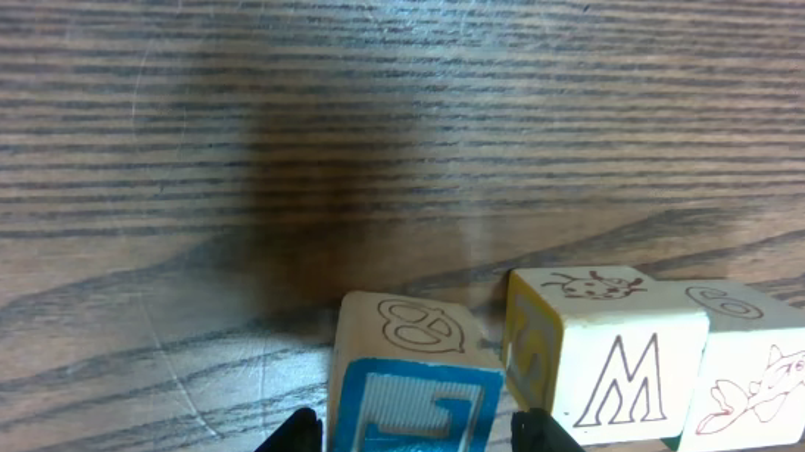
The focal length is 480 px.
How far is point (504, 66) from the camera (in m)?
0.099
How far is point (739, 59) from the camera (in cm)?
10.7
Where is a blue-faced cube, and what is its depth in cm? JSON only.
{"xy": [417, 377], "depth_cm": 8.5}
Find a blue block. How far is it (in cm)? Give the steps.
Location: (417, 410)
Edge pixels: (338, 422), (488, 438)
Size in the image = sqrt((488 - 338)**2 + (438 - 422)**2) = 151 px
Physical size ~ 2.8 cm
Distance from the camera = focal length * physical size / size in the image = 480 * 2.8 / 151 = 8.9 cm
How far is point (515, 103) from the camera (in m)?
0.102
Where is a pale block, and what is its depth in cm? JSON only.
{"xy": [607, 330], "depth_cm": 8.9}
